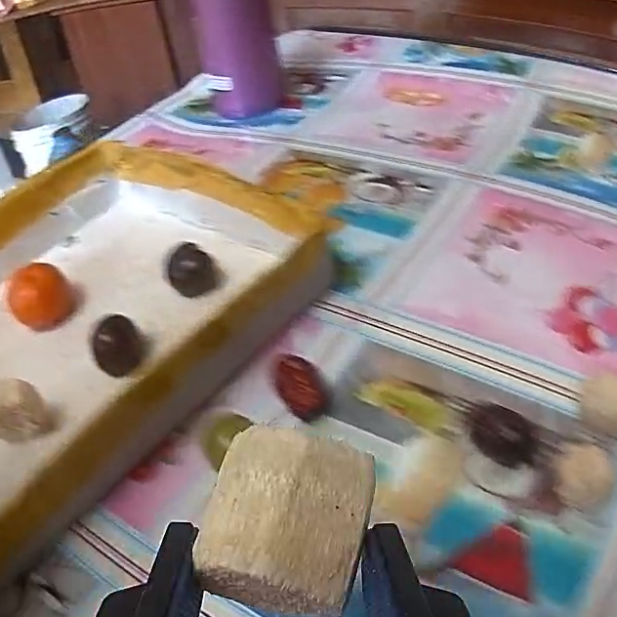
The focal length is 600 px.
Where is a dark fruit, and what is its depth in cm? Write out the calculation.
Location: (299, 382)
Edge pixels: (284, 355), (316, 418)
Span in pixels = sqrt((316 - 284)^2 + (418 - 355)^2) = 71 px
Real span ≈ 2.8 cm
Depth = focal length * real span / span in pixels = 600 * 2.8 / 71 = 23.7 cm
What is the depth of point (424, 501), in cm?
20.6
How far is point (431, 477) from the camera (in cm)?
21.1
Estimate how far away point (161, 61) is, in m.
1.37
